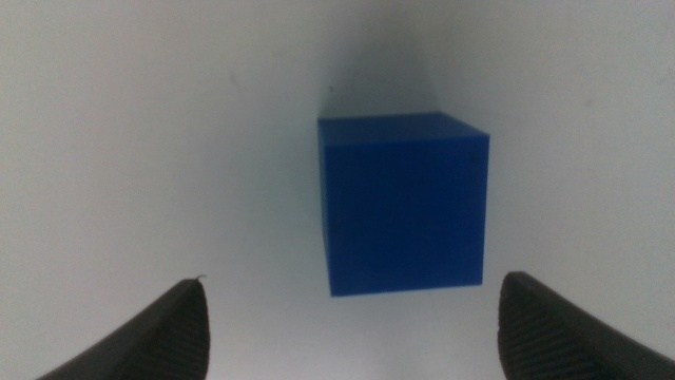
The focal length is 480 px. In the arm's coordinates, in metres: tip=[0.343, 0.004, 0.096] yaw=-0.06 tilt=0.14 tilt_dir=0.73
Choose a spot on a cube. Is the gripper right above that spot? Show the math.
Cube: pixel (404, 162)
Going straight down, the gripper lands at: (342, 252)
Error right in the image: about 0.020 m
Error up in the image: about 0.029 m
Image right, in the arm's axes = (cos(yaw), sin(yaw)) = (cos(-0.06), sin(-0.06)) = (0.998, -0.060)
Image up, in the arm's axes = (-sin(yaw), cos(yaw)) = (0.060, 0.998)
Move = error right * image right + error up * image up = 0.020 * (0.998, -0.060) + 0.029 * (0.060, 0.998) = (0.022, 0.028) m
Goal = tip + move = (0.343, 0.004) + (0.022, 0.028) = (0.365, 0.032) m
Length of the move = sqrt(0.022^2 + 0.028^2) = 0.036 m
Lined up (within 0.02 m)? 0.036 >= 0.02, so no
